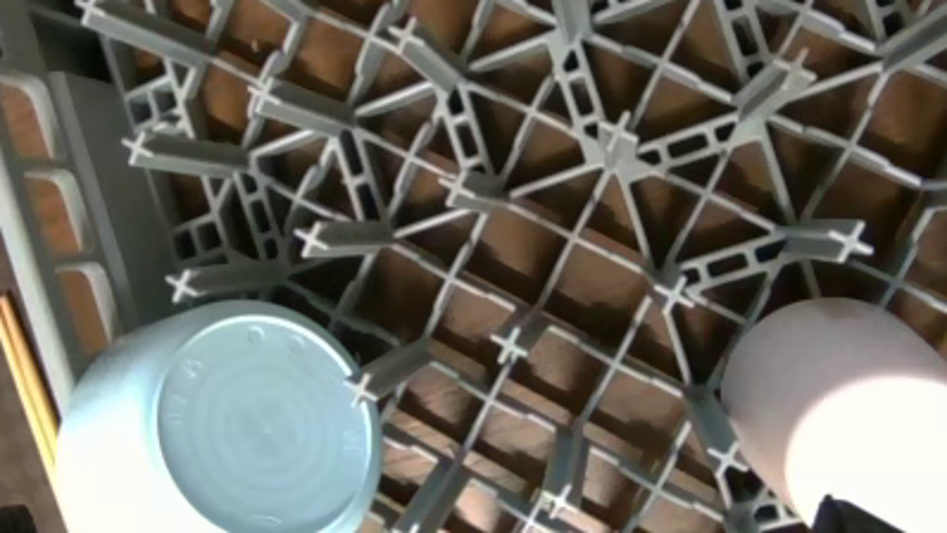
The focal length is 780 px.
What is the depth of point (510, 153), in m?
0.326
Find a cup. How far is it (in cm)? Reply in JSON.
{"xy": [869, 431], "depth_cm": 20.9}
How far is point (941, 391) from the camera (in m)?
0.206
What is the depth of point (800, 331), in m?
0.260
